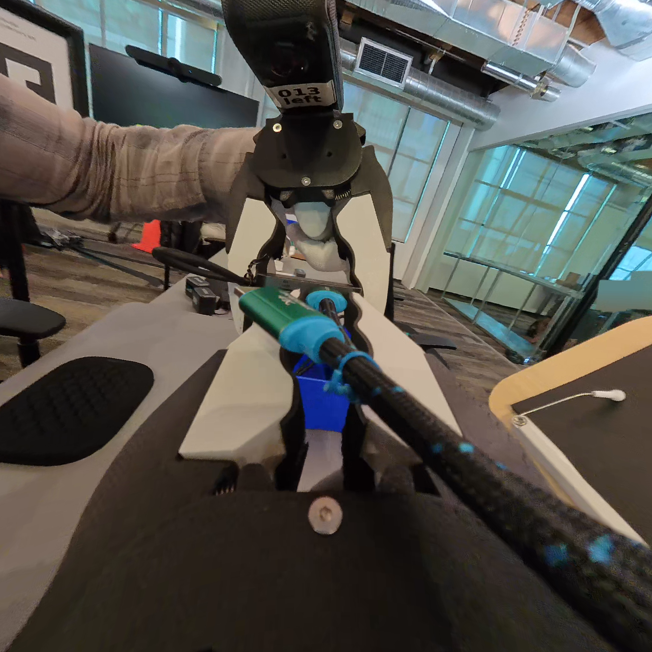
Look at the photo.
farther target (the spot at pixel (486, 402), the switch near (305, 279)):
the spot at pixel (486, 402)
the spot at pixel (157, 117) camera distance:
2.97 m
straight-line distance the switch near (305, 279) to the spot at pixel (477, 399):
2.44 m
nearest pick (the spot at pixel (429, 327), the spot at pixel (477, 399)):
the spot at pixel (477, 399)
